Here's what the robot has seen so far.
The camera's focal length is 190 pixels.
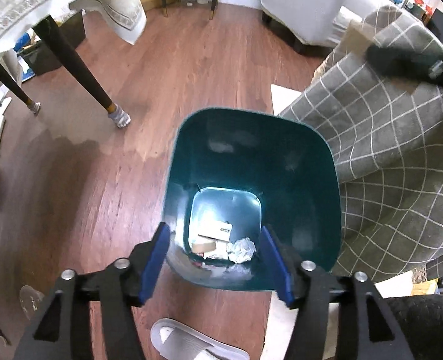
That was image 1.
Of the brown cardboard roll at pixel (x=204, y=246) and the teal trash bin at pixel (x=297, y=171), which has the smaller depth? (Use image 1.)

The teal trash bin is in front.

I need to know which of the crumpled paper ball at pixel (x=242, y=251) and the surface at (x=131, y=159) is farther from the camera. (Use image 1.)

Farther: the surface at (x=131, y=159)

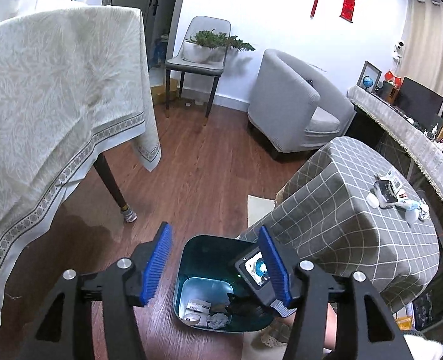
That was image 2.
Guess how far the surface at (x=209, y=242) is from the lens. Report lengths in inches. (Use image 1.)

Approximately 17.4 inches.

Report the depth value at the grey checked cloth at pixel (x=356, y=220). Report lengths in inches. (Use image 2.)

About 10.7 inches from the camera.

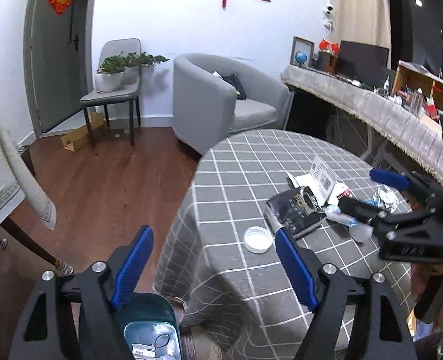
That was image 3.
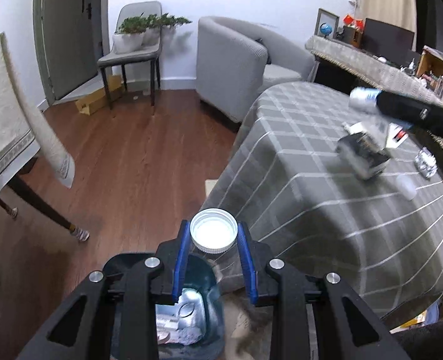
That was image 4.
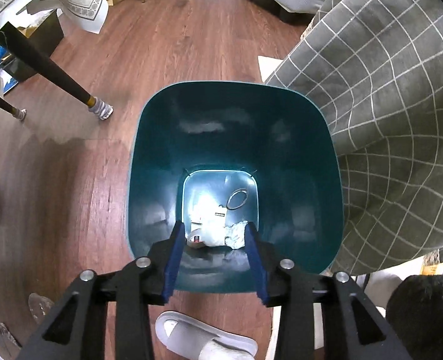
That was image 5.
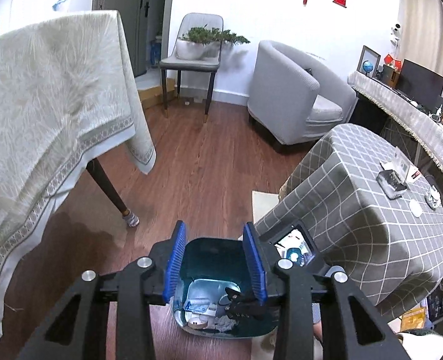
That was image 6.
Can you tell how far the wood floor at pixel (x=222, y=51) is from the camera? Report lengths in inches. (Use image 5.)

The wood floor at pixel (x=222, y=51) sits about 23.5 inches away.

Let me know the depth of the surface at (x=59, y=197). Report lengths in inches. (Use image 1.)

It's roughly 16.9 inches from the lens.

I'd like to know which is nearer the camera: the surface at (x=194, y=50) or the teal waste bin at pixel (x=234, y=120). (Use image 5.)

Pretty sure it's the teal waste bin at pixel (x=234, y=120).

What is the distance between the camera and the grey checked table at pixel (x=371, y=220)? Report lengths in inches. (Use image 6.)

The depth is 8.8 inches.

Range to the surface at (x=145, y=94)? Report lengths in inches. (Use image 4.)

It's 56.4 inches away.

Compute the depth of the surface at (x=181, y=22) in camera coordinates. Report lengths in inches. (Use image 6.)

It's 45.5 inches away.

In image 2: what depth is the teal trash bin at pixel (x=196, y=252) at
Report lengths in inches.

About 19.2 inches.

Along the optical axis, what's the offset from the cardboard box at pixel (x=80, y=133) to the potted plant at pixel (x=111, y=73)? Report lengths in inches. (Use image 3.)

Around -12.0 inches, I think.

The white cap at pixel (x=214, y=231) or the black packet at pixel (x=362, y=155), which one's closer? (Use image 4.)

It's the white cap.

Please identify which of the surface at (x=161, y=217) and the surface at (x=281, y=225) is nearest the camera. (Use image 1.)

It looks like the surface at (x=161, y=217) is nearer.

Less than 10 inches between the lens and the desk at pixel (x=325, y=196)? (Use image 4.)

Yep

